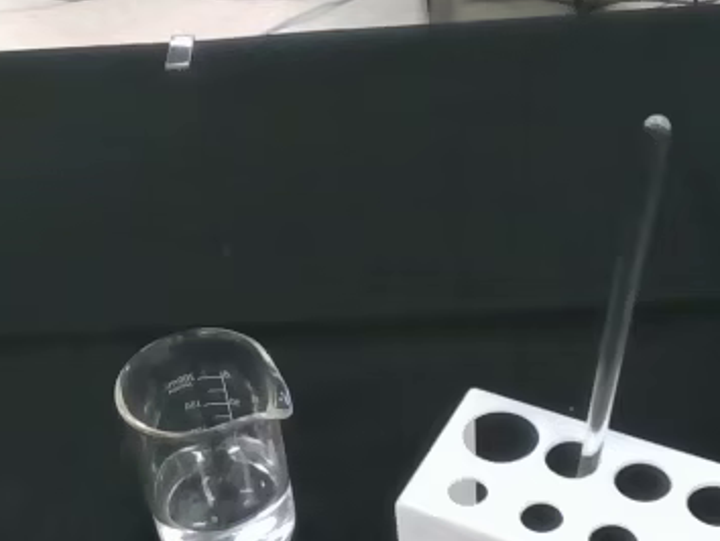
Which of pixel (629, 47) or pixel (458, 367) is the shorter distance from the camera? pixel (458, 367)
distance from camera to pixel (485, 90)? 0.874m
Let me check the distance from pixel (293, 249) to pixel (456, 259). 0.099m
What's the z-distance of pixel (456, 259) from the camera? 0.729m
Would pixel (293, 249) be more than 0.59m from the camera in this shot? yes
pixel (519, 314) further from lens than pixel (454, 15) no
